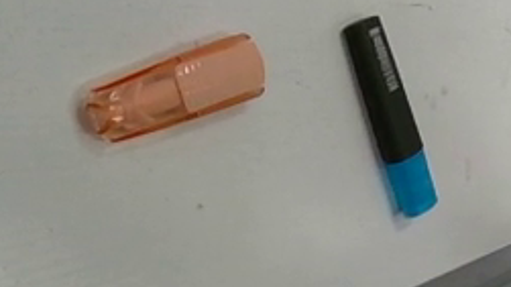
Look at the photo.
(1) For my lab report, what is the width of the orange cap seen at (212, 76)?
Solution: ~2.3 cm.
(2) Camera-to-orange cap seen at (212, 76) range?
Solution: ~31.5 cm.
